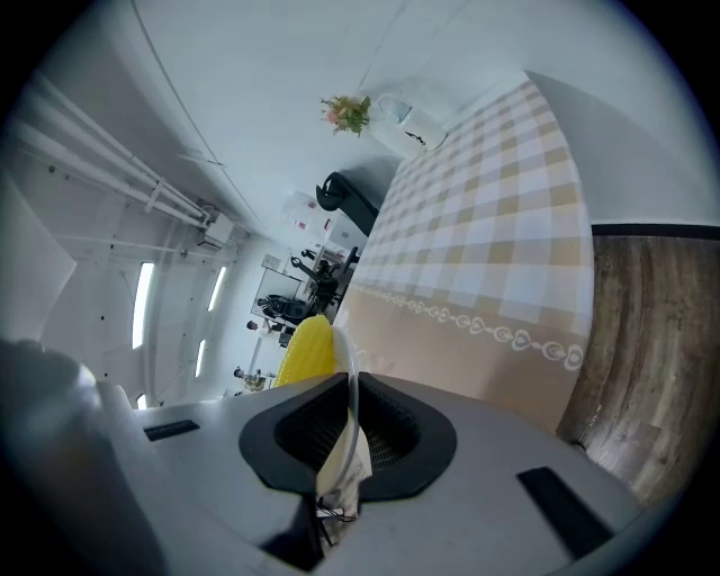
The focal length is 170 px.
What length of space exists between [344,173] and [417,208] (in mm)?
851

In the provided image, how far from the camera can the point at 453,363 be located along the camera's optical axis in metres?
0.165

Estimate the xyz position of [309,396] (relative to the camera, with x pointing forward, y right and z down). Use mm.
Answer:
(71, -21, 52)

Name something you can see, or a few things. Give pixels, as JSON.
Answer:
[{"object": "corn", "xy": [306, 349]}]

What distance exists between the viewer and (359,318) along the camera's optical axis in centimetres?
44.0

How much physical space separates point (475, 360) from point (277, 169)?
5.504ft

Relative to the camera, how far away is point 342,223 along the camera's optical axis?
1.659 metres

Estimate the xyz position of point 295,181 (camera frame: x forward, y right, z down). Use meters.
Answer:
(1.305, -0.528, -0.948)

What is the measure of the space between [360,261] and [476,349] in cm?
51.9

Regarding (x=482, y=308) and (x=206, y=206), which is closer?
(x=482, y=308)

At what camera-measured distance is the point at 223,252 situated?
4.047 m

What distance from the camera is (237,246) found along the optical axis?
14.466 ft

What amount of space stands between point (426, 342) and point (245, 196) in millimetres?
2781

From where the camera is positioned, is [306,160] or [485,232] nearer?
[485,232]

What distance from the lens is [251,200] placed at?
2058mm

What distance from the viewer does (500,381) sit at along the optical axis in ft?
0.367

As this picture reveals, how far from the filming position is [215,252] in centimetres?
365.7

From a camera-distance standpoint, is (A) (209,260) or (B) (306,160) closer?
(B) (306,160)
